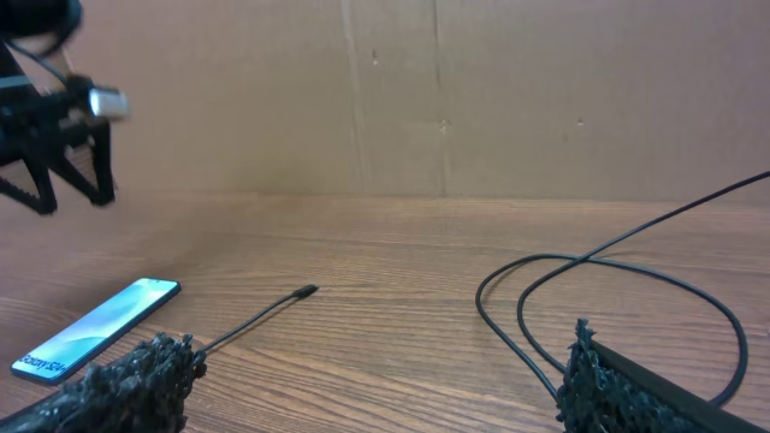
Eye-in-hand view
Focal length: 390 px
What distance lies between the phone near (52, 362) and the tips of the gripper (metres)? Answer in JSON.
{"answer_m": 0.450}
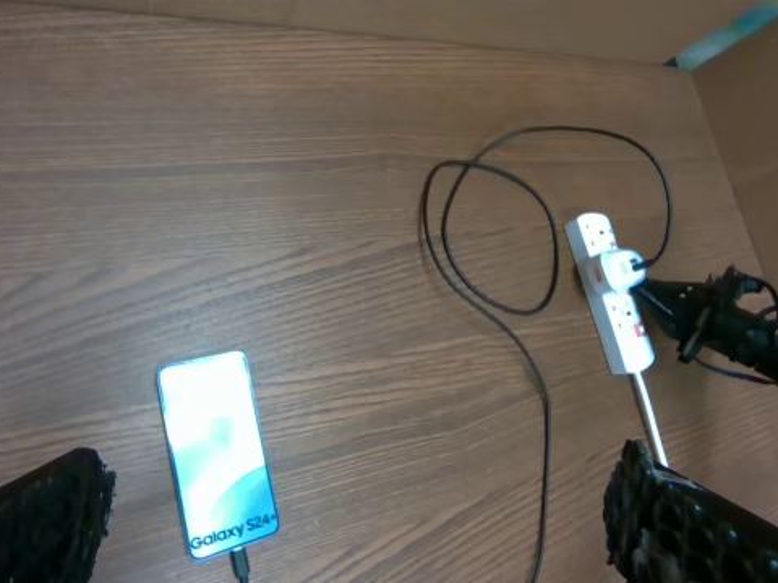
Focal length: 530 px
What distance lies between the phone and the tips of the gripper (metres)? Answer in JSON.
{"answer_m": 0.382}
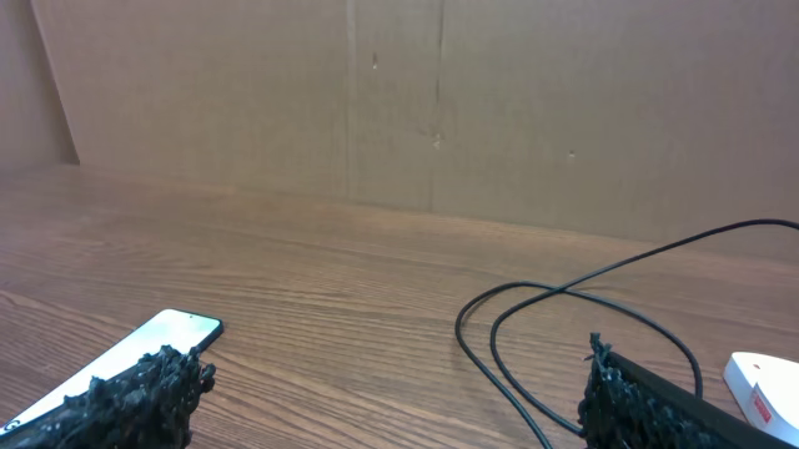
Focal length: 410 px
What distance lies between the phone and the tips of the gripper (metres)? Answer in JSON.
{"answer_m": 0.360}
